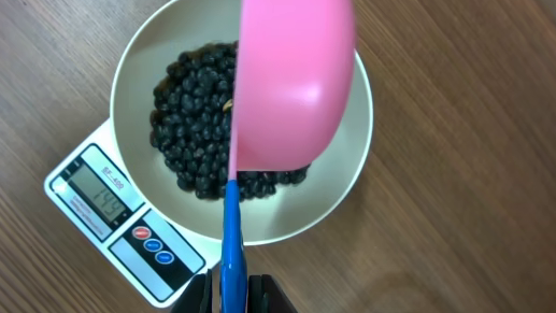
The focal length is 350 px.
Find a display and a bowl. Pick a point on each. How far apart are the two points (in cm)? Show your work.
Display: pixel (84, 180), depth ≈ 29.4 cm
Bowl: pixel (197, 20), depth ≈ 24.5 cm
Offset across the image ≈ 15.3 cm
Depth offset = 29.4 − 24.5 = 4.9 cm
Straight-line distance = √(offset across the image² + depth offset²) = √(15.3² + 4.9²) = 16.1 cm
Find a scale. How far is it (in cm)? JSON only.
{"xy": [158, 254], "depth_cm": 29.7}
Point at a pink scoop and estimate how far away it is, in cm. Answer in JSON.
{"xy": [297, 37], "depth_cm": 10.2}
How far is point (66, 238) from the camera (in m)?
0.311
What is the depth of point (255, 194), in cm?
27.8
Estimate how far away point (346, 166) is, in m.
0.238
